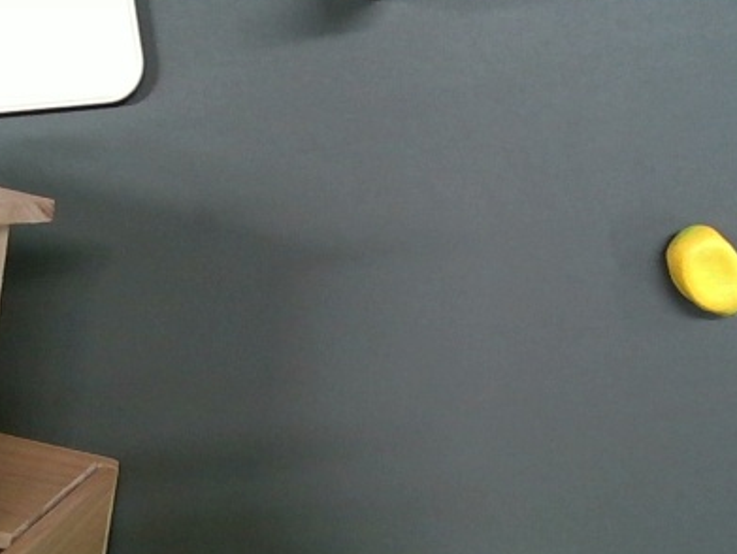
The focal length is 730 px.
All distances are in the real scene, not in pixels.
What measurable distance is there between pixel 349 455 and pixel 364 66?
13.85 inches

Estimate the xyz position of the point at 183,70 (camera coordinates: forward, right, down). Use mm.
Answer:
(640, -157, -175)

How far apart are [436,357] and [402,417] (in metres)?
0.066

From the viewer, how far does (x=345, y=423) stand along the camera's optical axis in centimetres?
68.0

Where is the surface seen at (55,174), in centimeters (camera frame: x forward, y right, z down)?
(65.8, -27.5, -8.9)

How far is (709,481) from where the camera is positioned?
2.201 feet

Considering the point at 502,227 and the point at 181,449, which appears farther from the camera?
the point at 181,449

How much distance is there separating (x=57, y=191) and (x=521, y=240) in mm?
413

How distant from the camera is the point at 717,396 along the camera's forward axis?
659mm

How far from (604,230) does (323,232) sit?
0.819 feet

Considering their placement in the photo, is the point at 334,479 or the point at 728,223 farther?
the point at 334,479

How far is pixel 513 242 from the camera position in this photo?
0.648 metres

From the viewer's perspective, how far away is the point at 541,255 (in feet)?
2.126

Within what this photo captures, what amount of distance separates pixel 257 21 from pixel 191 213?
6.81 inches

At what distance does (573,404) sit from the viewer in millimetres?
666

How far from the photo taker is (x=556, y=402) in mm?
667

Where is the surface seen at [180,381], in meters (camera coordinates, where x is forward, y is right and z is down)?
(0.681, -0.176, 0.099)

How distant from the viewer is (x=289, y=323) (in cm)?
66.8

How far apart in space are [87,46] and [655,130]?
48.9cm

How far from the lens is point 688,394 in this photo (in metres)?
0.660

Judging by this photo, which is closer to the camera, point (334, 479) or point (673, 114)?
point (673, 114)
